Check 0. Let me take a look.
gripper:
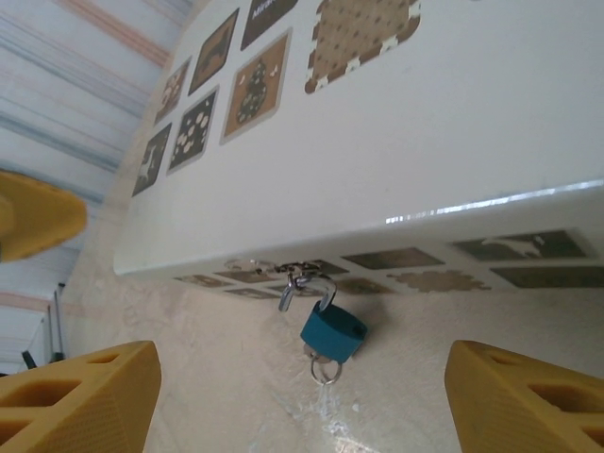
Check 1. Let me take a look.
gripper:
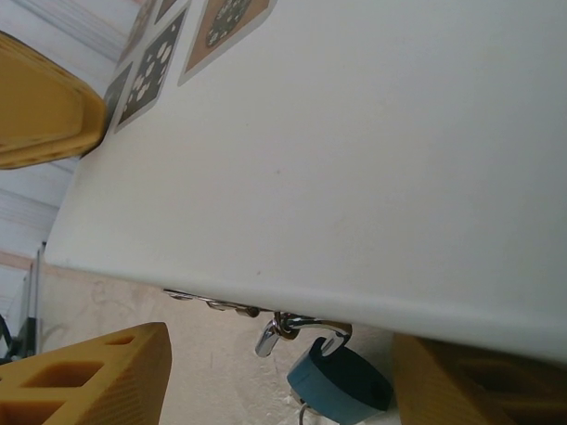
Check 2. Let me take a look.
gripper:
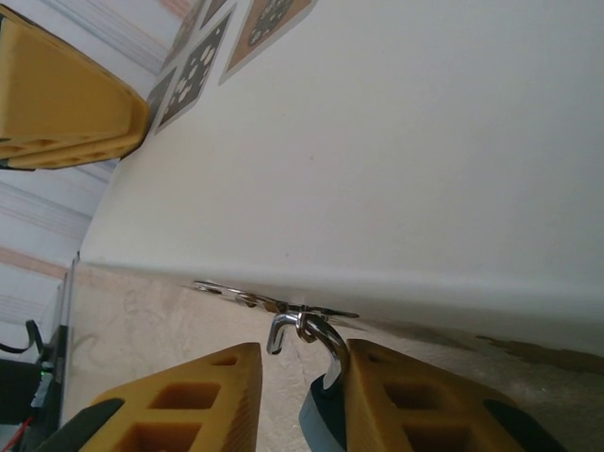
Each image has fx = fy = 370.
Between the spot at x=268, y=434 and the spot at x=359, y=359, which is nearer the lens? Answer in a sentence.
The nearer one is the spot at x=359, y=359.

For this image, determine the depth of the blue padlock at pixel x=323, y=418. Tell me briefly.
Somewhere near 9 centimeters.

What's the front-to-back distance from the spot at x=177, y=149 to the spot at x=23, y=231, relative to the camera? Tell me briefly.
Approximately 54 centimeters.

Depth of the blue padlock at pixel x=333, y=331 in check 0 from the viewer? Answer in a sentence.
It's about 16 centimeters away.

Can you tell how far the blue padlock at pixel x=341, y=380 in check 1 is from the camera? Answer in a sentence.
It's about 10 centimeters away.

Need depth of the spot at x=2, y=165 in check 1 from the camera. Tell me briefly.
About 14 centimeters from the camera.

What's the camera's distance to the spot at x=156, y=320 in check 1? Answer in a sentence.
The depth is 24 centimeters.

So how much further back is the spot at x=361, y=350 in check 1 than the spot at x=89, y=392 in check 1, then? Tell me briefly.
About 6 centimeters.

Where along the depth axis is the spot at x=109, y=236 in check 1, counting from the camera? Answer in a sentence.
I'd say 9 centimeters.

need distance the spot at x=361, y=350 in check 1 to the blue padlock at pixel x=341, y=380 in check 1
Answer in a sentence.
It comes to 2 centimeters.

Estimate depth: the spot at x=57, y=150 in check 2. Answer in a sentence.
Its depth is about 14 centimeters.

